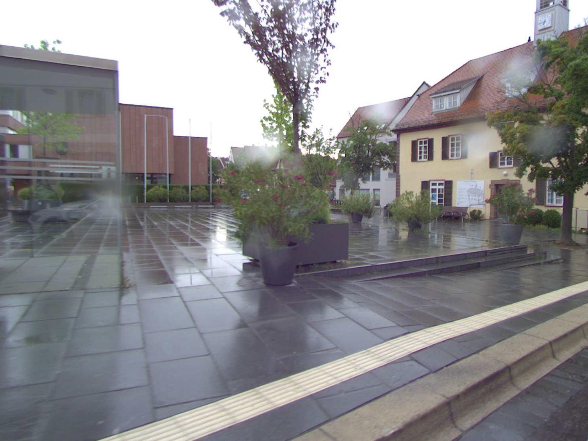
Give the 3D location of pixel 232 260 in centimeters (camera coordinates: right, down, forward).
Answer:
(-117, 74, 763)

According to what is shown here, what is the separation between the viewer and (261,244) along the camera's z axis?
5791 millimetres

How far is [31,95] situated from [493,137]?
2497 cm

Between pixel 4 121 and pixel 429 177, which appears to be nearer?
pixel 429 177

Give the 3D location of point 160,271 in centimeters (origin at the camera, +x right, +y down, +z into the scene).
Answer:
(-215, 79, 652)

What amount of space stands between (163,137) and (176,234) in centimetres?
3260

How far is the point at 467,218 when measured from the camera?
25.4m

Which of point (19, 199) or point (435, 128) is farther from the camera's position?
point (435, 128)

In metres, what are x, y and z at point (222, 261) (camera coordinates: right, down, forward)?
(-1.35, 0.74, 7.61)

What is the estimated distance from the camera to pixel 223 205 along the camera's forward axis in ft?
18.2

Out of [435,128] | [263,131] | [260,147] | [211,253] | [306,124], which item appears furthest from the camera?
[435,128]

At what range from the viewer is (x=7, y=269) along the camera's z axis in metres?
6.56

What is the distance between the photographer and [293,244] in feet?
19.9

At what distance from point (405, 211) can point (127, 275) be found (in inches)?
439

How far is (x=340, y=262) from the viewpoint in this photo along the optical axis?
24.5 feet

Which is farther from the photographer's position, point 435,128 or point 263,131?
point 435,128

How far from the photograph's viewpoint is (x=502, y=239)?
11865 mm

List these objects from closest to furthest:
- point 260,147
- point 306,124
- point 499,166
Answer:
point 260,147
point 306,124
point 499,166

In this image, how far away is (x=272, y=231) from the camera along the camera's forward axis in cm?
583

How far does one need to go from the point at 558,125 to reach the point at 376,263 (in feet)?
28.2

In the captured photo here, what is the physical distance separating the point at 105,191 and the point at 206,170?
13037mm

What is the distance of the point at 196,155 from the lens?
4553 centimetres

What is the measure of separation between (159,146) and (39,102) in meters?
37.4
